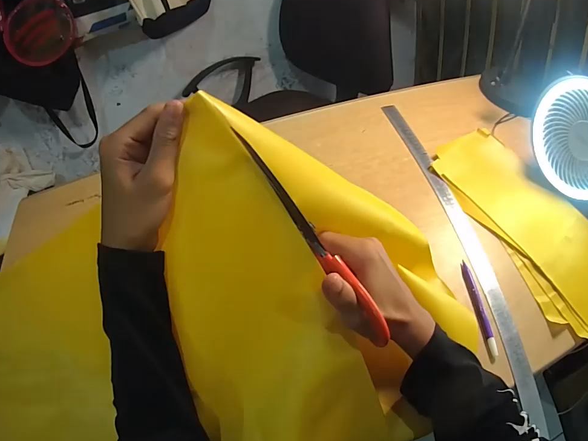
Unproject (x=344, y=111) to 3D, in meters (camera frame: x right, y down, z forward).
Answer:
(0.103, -0.209, 0.702)

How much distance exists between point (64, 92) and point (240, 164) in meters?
1.119

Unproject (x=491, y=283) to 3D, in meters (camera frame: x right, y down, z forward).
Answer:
(0.266, 0.080, 0.438)

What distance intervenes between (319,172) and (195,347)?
0.186m

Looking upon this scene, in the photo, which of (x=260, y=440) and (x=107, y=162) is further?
(x=260, y=440)

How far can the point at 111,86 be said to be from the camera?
1.153 m

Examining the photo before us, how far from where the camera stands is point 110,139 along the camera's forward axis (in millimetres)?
231

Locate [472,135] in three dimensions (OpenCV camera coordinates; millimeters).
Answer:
(329, -148, 605)

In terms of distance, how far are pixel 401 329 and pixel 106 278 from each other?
0.245 m

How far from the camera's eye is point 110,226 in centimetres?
24.7

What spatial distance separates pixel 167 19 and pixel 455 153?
825 mm

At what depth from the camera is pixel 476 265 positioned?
45.7 cm

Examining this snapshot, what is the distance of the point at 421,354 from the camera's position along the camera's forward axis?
0.303 m

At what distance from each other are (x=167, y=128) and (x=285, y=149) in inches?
3.78

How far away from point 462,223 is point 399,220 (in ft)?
0.535

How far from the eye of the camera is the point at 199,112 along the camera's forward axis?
0.244 meters

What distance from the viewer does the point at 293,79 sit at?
4.501 ft

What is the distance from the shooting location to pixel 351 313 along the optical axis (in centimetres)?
26.9

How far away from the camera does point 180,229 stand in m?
0.269
